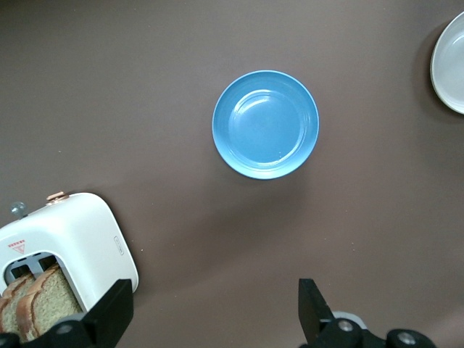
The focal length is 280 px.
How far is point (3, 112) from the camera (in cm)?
51.2
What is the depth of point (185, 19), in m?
0.501
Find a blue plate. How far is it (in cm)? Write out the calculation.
Pixel: (265, 125)
Edge pixels: (265, 70), (265, 179)
Size in the image = 179 - 70 = 109 px
Real size ~ 19.8 cm
Distance = focal length * real size / size in the image = 280 * 19.8 / 109 = 50.9 cm
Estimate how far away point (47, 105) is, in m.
0.514
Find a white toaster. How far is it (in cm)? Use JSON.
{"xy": [72, 243], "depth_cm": 40.7}
